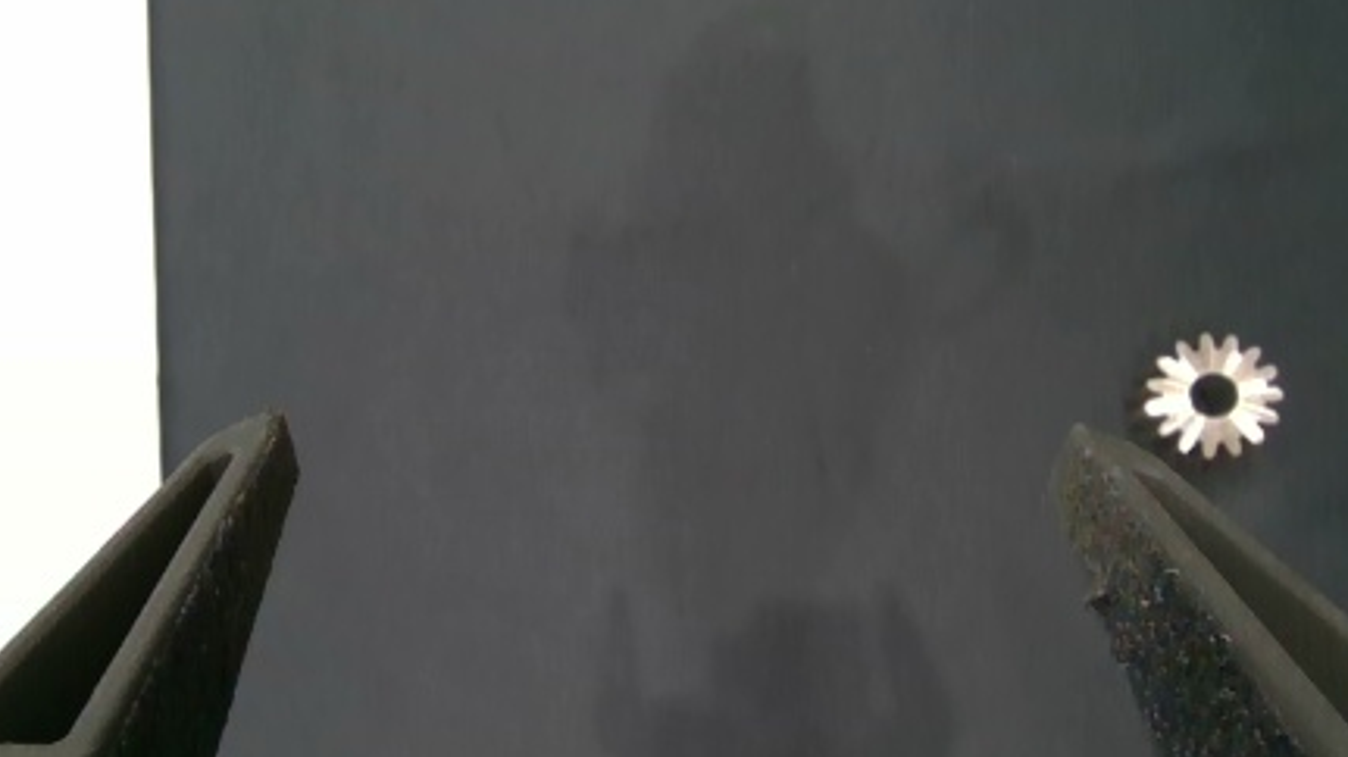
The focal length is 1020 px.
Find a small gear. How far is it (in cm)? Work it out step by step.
Position in the image: (1211, 392)
Opposite edges: (1205, 458), (1221, 346)
Size in pixels = sqrt((1221 - 1205)^2 + (458 - 346)^2) = 113 px
True size: about 3.9 cm
Distance = focal length * true size / size in pixels = 1020 * 3.9 / 113 = 35.2 cm
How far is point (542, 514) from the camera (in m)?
0.416
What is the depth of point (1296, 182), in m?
0.367
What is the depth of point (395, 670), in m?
0.422
